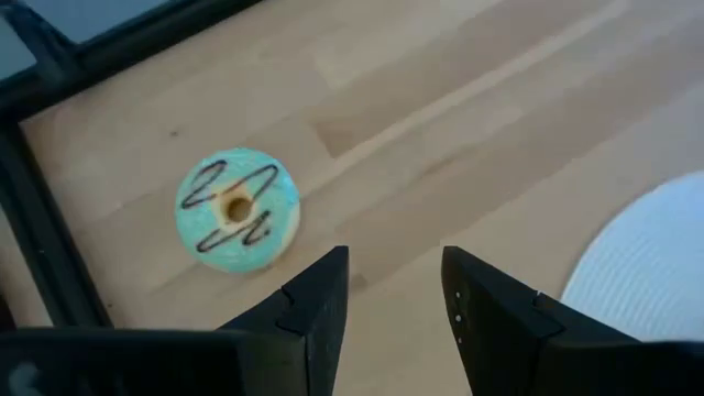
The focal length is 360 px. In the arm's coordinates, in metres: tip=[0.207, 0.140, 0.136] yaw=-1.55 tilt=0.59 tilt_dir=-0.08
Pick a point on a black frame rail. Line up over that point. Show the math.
Black frame rail: pixel (50, 274)
Where the gripper would land: (356, 277)
Offset right in the image: about -0.200 m
Offset up in the image: about 0.001 m
Image right, in the arm's axes = (cos(yaw), sin(yaw)) = (cos(-1.55), sin(-1.55)) = (0.021, -1.000)
Image up, in the arm's axes = (-sin(yaw), cos(yaw)) = (1.000, 0.021)
Move = offset right * image right + offset up * image up = -0.200 * (0.021, -1.000) + 0.001 * (1.000, 0.021) = (-0.003, 0.200) m
Target = tip + move = (0.207, 0.140) + (-0.003, 0.200) = (0.204, 0.340) m
Distance to move = sqrt((-0.003)^2 + 0.200^2) = 0.200 m
Lined up before the move (within 0.02 m)? 0.200 >= 0.02, so no
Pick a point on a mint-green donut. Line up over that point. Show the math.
Mint-green donut: pixel (238, 209)
Where the gripper would land: (356, 277)
Offset right in the image: about -0.078 m
Offset up in the image: about 0.042 m
Image right, in the arm's axes = (cos(yaw), sin(yaw)) = (cos(-1.55), sin(-1.55)) = (0.021, -1.000)
Image up, in the arm's axes = (-sin(yaw), cos(yaw)) = (1.000, 0.021)
Move = offset right * image right + offset up * image up = -0.078 * (0.021, -1.000) + 0.042 * (1.000, 0.021) = (0.040, 0.079) m
Target = tip + move = (0.207, 0.140) + (0.040, 0.079) = (0.247, 0.219) m
Distance to move = sqrt(0.040^2 + 0.079^2) = 0.089 m
Lined up before the move (within 0.02 m)? 0.089 >= 0.02, so no
